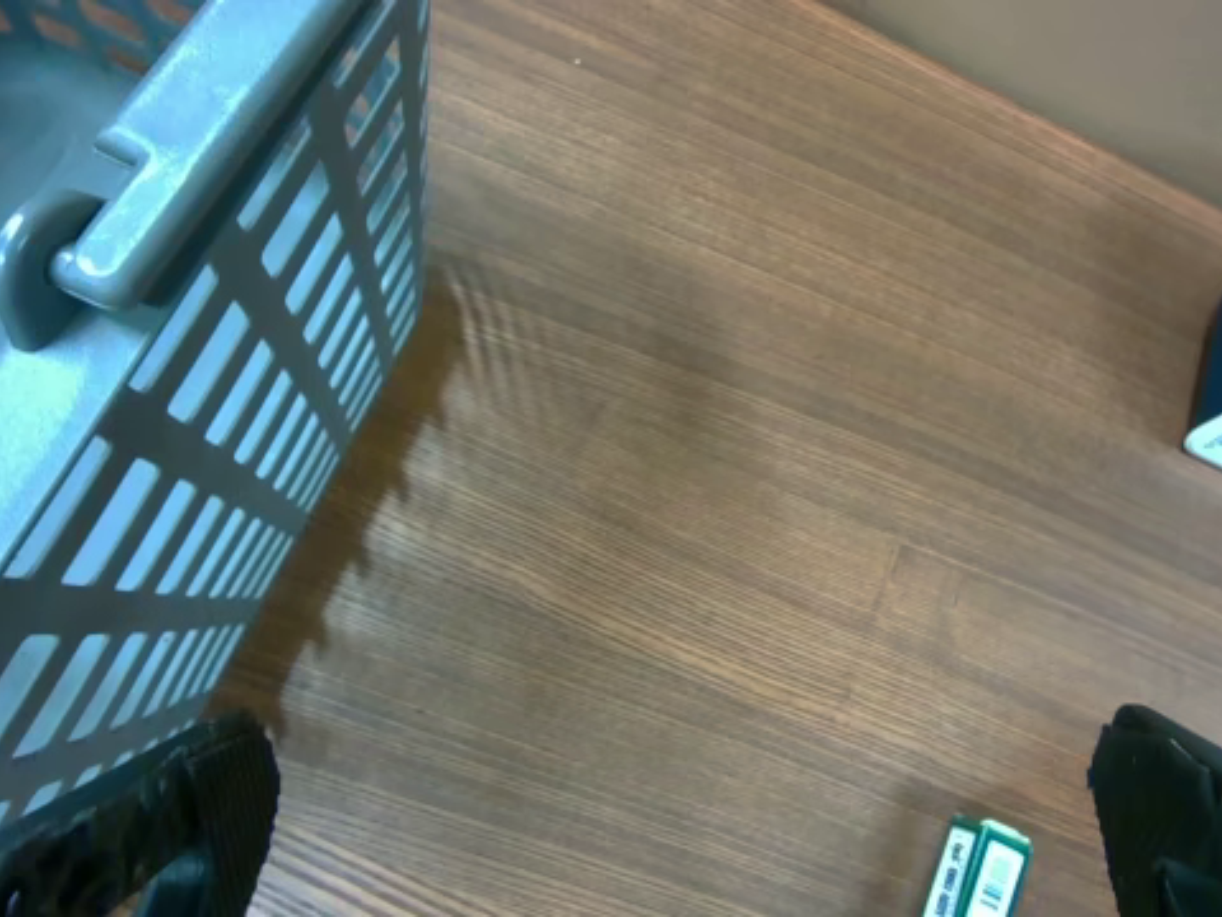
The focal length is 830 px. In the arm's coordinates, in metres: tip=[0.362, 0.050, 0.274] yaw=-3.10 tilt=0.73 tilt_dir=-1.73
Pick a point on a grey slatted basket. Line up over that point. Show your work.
Grey slatted basket: at (176, 383)
Where the gripper would land: (568, 693)
Gap right in the picture ~ -0.085 m
Gap up in the picture ~ 0.059 m
Picture right, in the arm's axes = (cos(yaw), sin(yaw)) = (cos(-3.10), sin(-3.10)) = (-0.999, -0.042)
Picture up, in the arm's axes = (-sin(yaw), cos(yaw)) = (0.042, -0.999)
Move = gap right * picture right + gap up * picture up = -0.085 * (-0.999, -0.042) + 0.059 * (0.042, -0.999) = (0.087, -0.055) m
Target = tip + move = (0.362, 0.050) + (0.087, -0.055) = (0.449, -0.005) m
Distance to move = sqrt(0.087**2 + (-0.055)**2) = 0.103 m
Lined up to begin with (within 0.02 m)? 0.103 >= 0.02, so no
